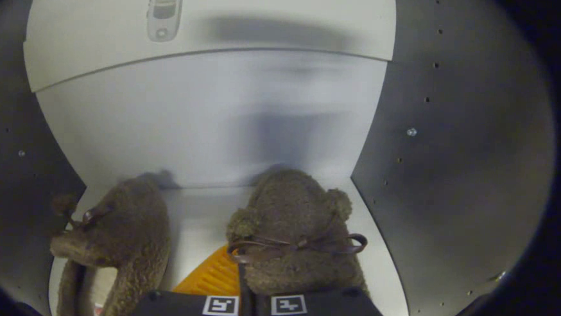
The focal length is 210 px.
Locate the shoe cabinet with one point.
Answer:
(434, 129)

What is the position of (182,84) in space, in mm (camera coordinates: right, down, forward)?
(-77, -69, 147)

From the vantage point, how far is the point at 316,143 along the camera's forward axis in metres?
0.215

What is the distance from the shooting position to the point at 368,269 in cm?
15.2

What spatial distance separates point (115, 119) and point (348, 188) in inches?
10.51

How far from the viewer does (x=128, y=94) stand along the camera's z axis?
139mm

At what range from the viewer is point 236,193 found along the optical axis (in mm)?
233

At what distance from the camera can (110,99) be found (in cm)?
13.6

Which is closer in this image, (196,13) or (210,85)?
(196,13)

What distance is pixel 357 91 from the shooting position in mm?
178

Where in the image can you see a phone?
(164, 15)

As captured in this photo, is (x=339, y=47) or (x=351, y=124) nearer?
(x=339, y=47)

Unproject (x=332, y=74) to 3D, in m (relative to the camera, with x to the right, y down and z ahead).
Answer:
(0.046, -0.081, 0.164)

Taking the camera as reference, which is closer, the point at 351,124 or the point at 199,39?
the point at 199,39

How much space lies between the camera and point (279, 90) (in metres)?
0.168

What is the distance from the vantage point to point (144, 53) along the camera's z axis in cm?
11.9

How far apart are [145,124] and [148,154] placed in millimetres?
42

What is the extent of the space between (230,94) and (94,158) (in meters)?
0.190

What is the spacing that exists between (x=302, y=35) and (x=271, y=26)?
0.025 m
